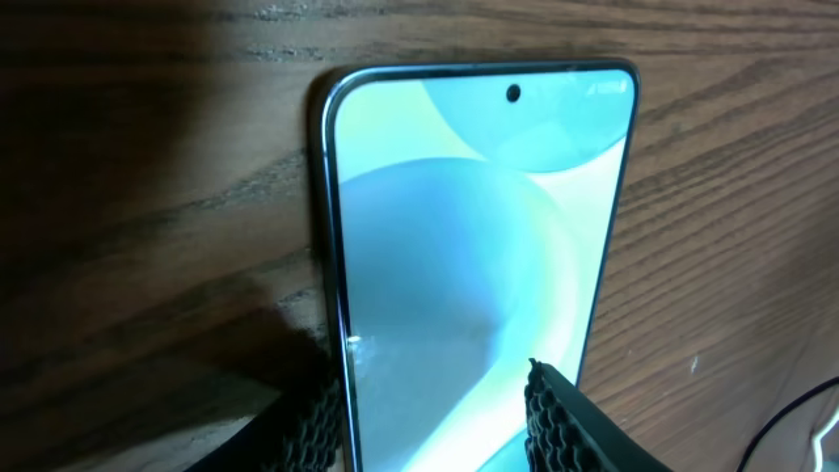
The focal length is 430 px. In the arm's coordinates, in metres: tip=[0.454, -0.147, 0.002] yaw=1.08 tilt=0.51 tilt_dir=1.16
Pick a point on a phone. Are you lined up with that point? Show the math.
Phone: pixel (469, 151)
Going straight down, the gripper lands at: (411, 381)
Gap right in the image ~ 0.012 m
Gap up in the image ~ 0.052 m
Image right, in the arm's axes = (cos(yaw), sin(yaw)) = (cos(1.08), sin(1.08)) = (0.471, 0.882)
Image up, in the arm's axes = (-sin(yaw), cos(yaw)) = (-0.882, 0.471)
Move = gap right * image right + gap up * image up = 0.012 * (0.471, 0.882) + 0.052 * (-0.882, 0.471) = (-0.040, 0.035) m
Goal = tip + move = (0.454, -0.147) + (-0.040, 0.035) = (0.414, -0.112) m
Distance to move = sqrt((-0.040)**2 + 0.035**2) = 0.053 m
Lined up (within 0.02 m)? 0.053 >= 0.02, so no
